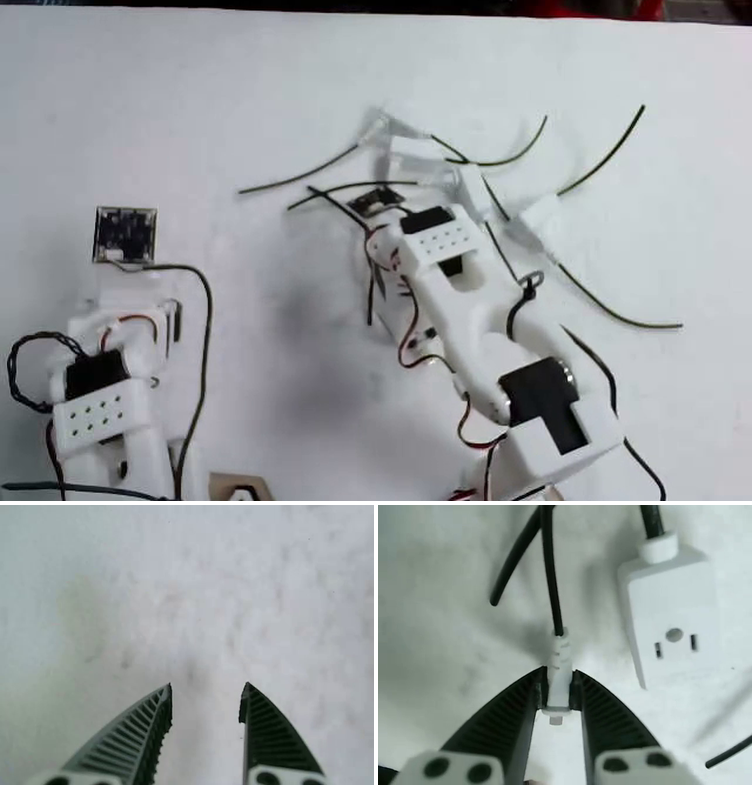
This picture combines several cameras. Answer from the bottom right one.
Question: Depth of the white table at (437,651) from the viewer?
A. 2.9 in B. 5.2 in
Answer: B. 5.2 in

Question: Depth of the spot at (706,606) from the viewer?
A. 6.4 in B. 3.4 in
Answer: B. 3.4 in

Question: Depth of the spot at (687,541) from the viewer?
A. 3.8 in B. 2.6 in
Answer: A. 3.8 in

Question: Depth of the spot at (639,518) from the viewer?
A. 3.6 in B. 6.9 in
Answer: A. 3.6 in

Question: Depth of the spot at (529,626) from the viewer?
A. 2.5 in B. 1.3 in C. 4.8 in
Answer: C. 4.8 in

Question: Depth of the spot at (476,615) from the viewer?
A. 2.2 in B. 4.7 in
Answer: B. 4.7 in

